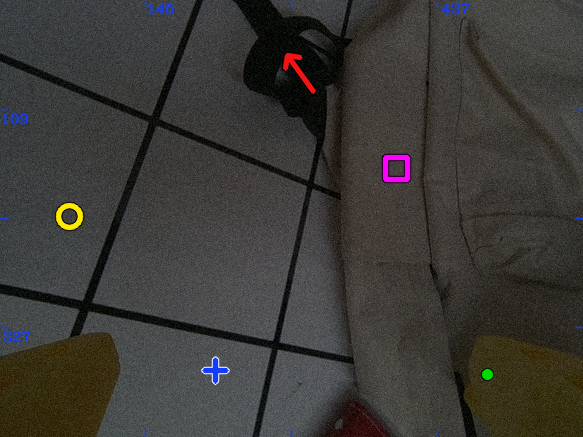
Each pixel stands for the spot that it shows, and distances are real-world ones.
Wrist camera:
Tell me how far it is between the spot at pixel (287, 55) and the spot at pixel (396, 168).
0.101 meters

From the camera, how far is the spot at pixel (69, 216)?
0.169 meters

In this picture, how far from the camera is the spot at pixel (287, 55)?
0.231 meters

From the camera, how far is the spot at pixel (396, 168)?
0.230 meters

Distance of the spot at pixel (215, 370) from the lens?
0.187 meters

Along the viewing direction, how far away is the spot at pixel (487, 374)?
0.086 meters

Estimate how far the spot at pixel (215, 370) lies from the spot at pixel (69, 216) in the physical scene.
0.105 meters

